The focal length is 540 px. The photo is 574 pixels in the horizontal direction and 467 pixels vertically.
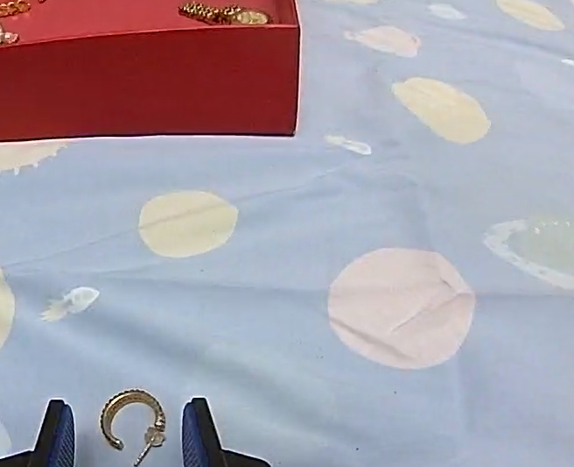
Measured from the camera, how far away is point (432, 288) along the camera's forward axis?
0.560 ft

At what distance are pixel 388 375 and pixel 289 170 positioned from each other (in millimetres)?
89

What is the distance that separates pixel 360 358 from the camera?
0.15 meters

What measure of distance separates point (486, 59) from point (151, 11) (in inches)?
7.81

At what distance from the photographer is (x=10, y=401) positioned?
0.13 m

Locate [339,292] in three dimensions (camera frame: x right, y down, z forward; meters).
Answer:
(0.017, 0.018, 0.168)

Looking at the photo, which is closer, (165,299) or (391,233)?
(165,299)

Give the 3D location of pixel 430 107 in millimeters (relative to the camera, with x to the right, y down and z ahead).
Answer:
(69, -57, 239)

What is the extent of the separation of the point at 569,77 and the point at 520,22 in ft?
0.21

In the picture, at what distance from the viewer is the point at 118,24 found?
0.962 ft

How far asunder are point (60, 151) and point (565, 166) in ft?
0.73

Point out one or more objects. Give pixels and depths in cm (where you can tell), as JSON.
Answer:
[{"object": "gold hoop earring", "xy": [131, 426]}, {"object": "red tray", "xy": [71, 91], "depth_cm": 19.8}]

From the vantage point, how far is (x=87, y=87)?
0.646ft

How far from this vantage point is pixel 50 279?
16.2cm

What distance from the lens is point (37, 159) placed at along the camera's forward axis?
20.5 centimetres

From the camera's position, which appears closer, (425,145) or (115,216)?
(115,216)

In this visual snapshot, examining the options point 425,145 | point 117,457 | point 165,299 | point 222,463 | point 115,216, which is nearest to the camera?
point 222,463

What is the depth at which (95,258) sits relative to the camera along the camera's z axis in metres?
0.17
